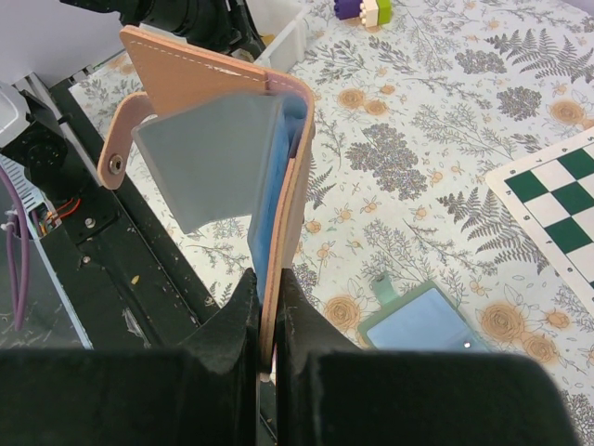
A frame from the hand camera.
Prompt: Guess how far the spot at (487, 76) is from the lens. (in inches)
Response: 23.7 inches

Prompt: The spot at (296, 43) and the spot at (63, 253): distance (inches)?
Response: 18.0 inches

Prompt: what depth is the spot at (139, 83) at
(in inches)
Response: 26.6 inches

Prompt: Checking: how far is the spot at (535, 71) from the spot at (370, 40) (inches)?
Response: 9.6 inches

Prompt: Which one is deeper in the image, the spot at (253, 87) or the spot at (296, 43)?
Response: The spot at (296, 43)

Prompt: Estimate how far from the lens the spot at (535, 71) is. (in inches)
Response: 23.5 inches

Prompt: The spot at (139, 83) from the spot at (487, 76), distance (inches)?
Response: 21.8 inches

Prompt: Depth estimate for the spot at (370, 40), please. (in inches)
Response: 26.0 inches

